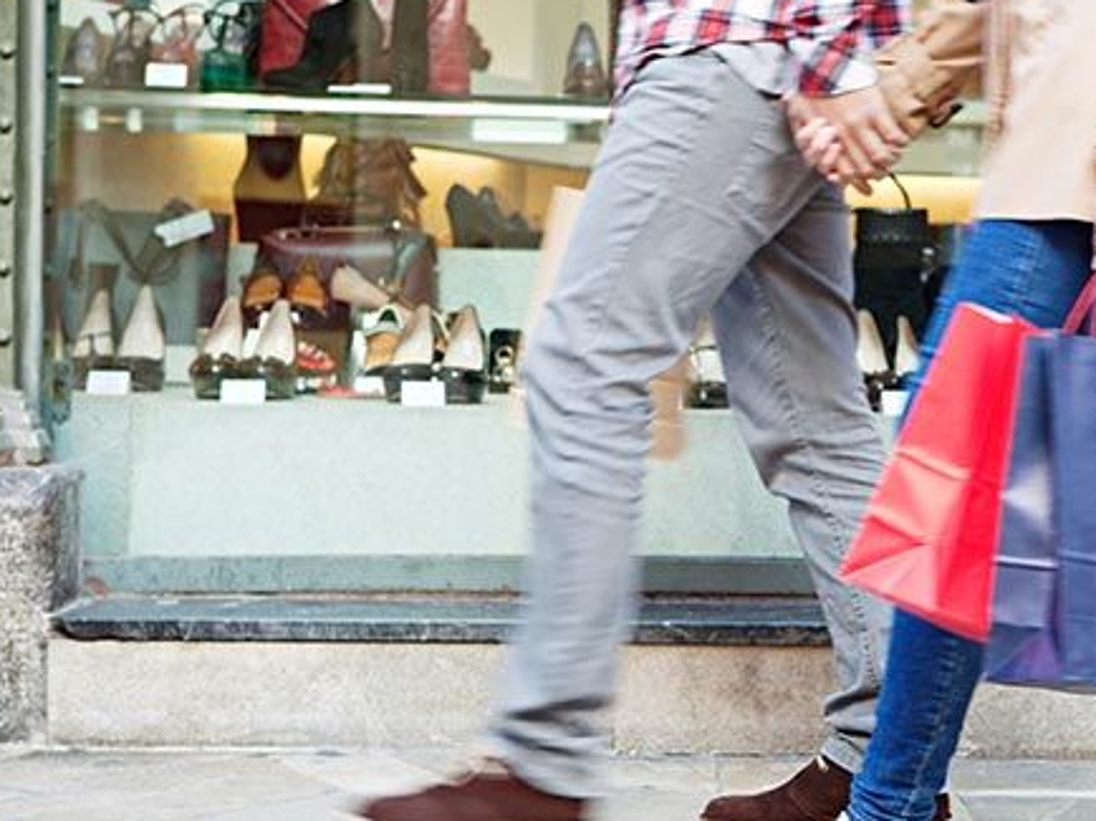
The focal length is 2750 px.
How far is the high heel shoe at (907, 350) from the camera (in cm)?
538.7
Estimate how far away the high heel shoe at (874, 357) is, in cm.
530.5
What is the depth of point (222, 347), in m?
5.410
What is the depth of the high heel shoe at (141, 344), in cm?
532.0
